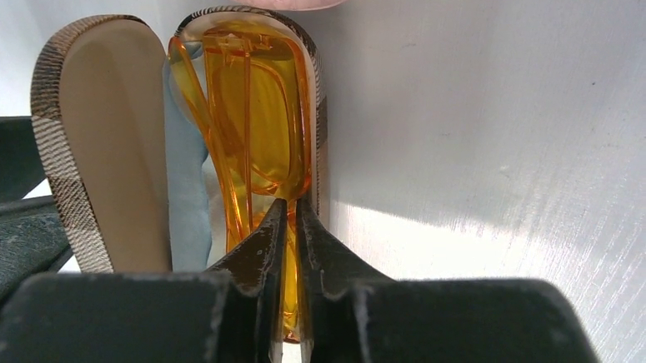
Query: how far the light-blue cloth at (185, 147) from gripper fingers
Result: around 5 centimeters
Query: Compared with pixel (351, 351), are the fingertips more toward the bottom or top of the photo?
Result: top
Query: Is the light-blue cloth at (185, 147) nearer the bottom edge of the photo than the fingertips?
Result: no
